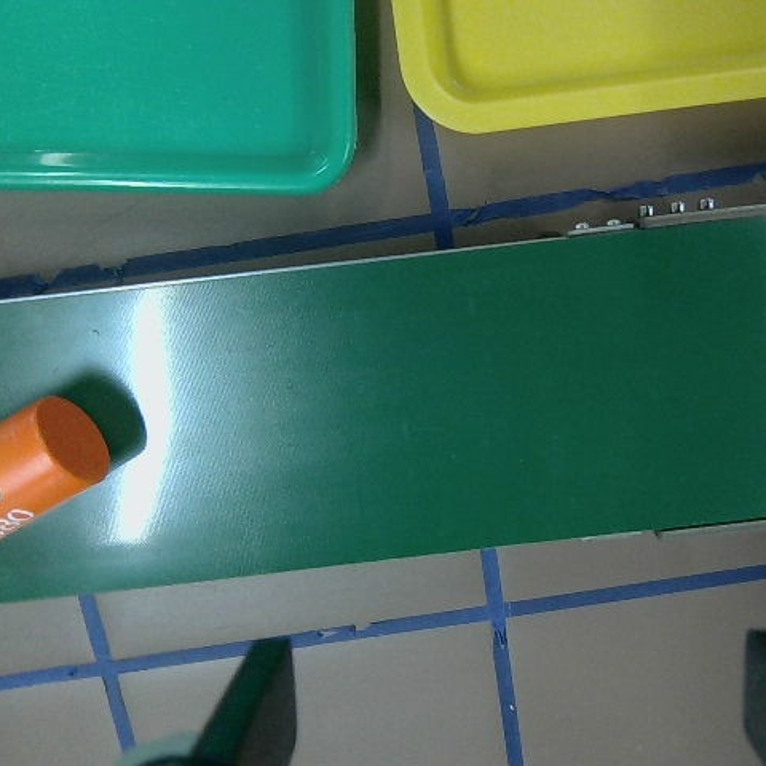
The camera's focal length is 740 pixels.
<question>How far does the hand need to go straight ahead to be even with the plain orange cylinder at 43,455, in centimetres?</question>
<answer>17.4 centimetres</answer>
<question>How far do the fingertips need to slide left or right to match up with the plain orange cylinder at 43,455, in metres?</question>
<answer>0.199 metres to the left</answer>
